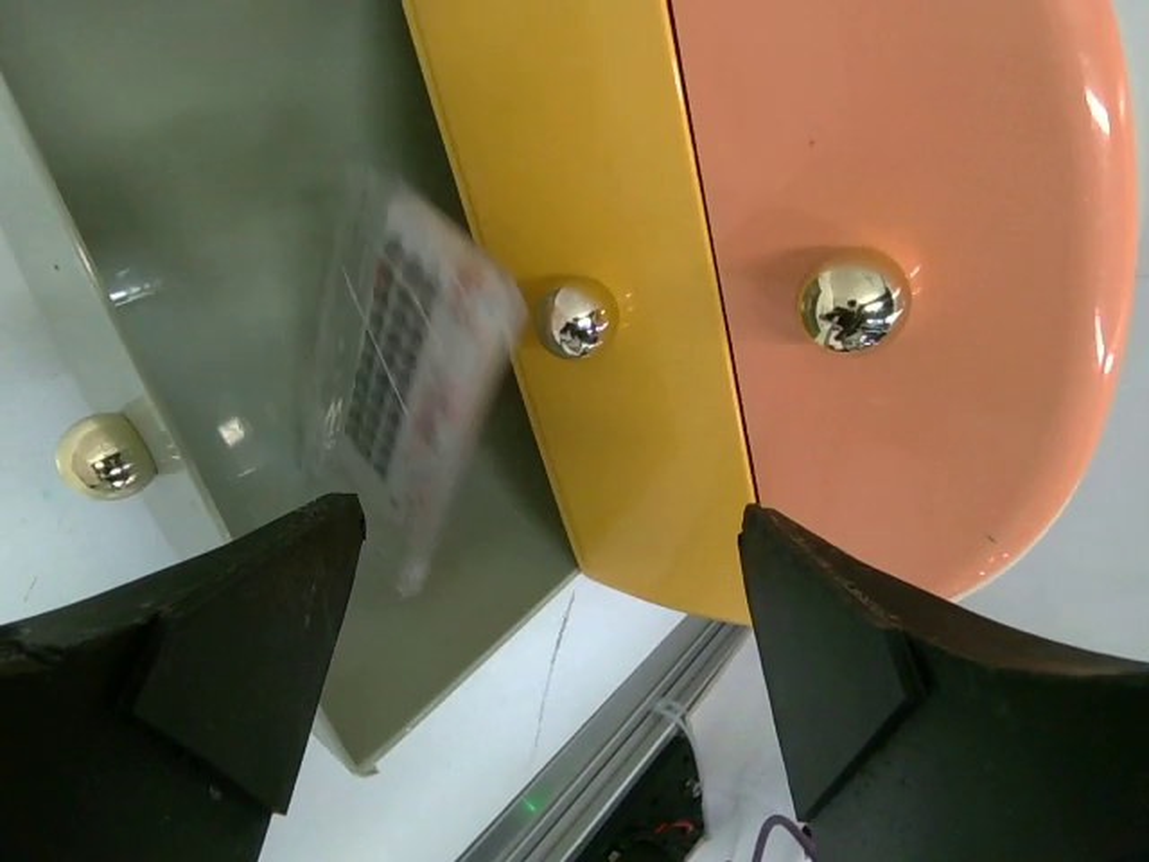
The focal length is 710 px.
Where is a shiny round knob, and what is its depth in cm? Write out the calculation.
Pixel: (105, 462)
Opposite edges: (80, 423), (125, 496)
Apparent span = √((125 − 80)² + (496 − 423)²) = 86 px
Actual span ≈ 2.2 cm
Depth = focal length × actual span ÷ apparent span = 710 × 2.2 ÷ 86 = 18.2 cm
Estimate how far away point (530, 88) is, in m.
0.176
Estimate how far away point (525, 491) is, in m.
0.267
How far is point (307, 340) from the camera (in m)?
0.279
